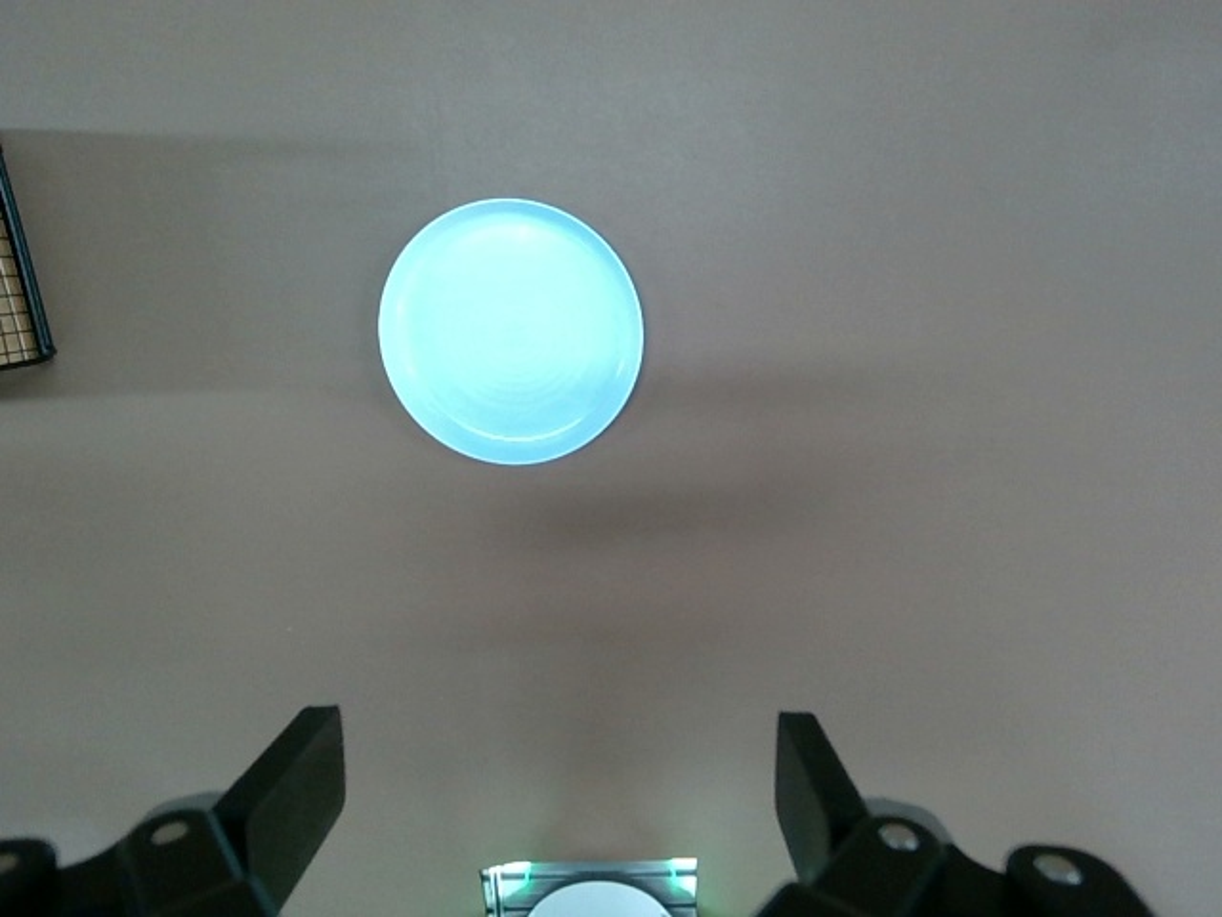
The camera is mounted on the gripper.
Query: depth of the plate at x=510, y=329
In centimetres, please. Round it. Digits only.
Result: 53
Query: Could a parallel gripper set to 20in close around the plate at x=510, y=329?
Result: Yes.
